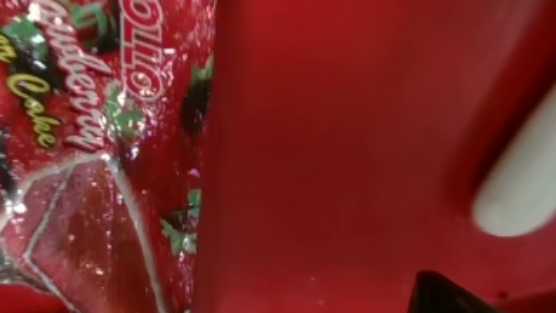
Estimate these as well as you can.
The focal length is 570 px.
**Is the spot at (223, 178) more in the foreground than the spot at (178, 73)?
Options: Yes | No**
No

**Which is nearer to us in this shot, the spot at (70, 96) or the spot at (518, 105)?
Options: the spot at (70, 96) | the spot at (518, 105)**
the spot at (70, 96)

**The spot at (75, 32) or the spot at (9, 268), farther from camera?
Options: the spot at (75, 32) | the spot at (9, 268)**
the spot at (9, 268)

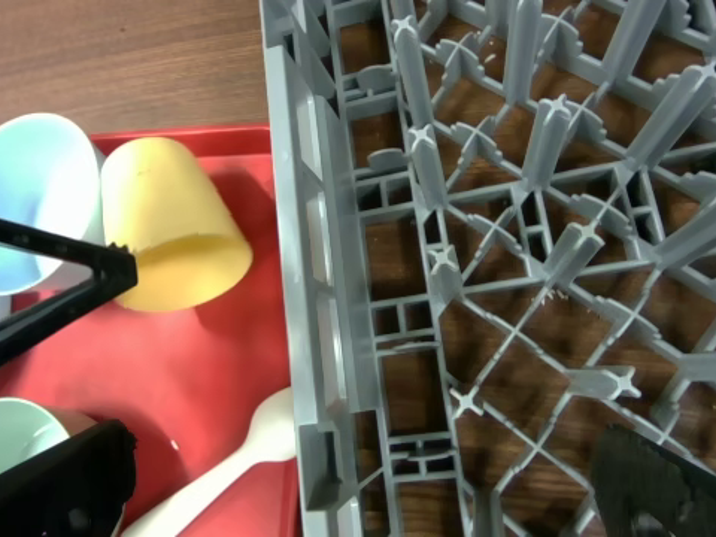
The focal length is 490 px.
**Which is nearer to us in this shot, the spot at (24, 32) or the spot at (285, 487)?
Options: the spot at (285, 487) | the spot at (24, 32)**
the spot at (285, 487)

**The spot at (308, 458) or the spot at (158, 269), farther from camera?
Options: the spot at (158, 269) | the spot at (308, 458)**
the spot at (158, 269)

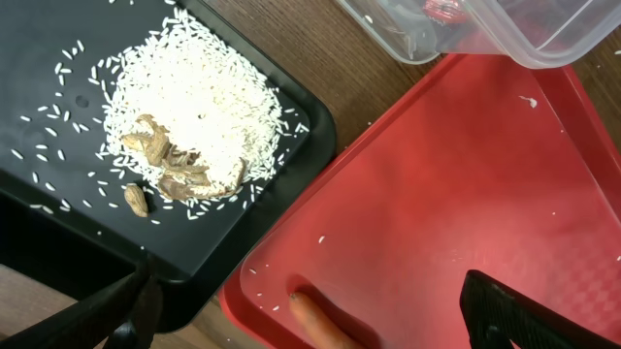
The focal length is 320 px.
**Which is nearer to us in this shot, the spot at (340, 100) or the spot at (588, 187)?
Options: the spot at (588, 187) | the spot at (340, 100)**
the spot at (340, 100)

**The spot at (387, 220) or the spot at (310, 110), farther from camera?
Options: the spot at (387, 220) | the spot at (310, 110)**
the spot at (387, 220)

